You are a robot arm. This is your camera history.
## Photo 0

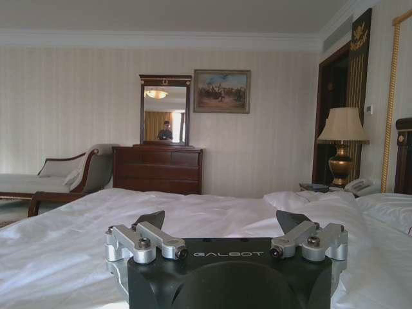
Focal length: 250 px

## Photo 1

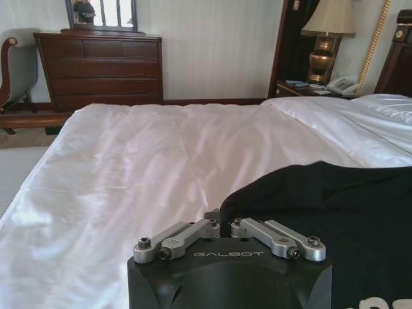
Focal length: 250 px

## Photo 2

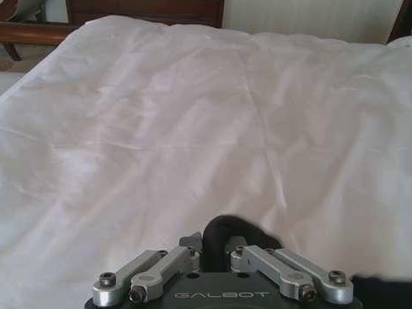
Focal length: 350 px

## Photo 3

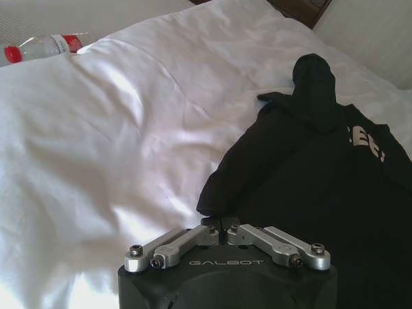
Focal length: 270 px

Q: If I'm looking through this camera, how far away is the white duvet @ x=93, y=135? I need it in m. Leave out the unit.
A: 0.29
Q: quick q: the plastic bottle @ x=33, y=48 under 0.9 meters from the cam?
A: Yep.
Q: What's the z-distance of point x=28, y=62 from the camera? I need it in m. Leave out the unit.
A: 0.31
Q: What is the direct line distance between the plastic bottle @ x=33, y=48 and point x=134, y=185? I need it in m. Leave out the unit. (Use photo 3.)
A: 0.46
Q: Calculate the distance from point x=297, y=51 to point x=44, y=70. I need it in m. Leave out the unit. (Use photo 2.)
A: 0.69
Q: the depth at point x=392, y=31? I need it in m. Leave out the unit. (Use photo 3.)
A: 3.06
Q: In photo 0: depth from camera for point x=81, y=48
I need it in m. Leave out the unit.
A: 3.66
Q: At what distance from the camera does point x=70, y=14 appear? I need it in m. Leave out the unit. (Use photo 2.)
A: 2.52
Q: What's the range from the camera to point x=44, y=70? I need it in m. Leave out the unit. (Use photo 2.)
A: 0.72
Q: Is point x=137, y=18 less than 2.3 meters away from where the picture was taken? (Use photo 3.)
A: Yep.
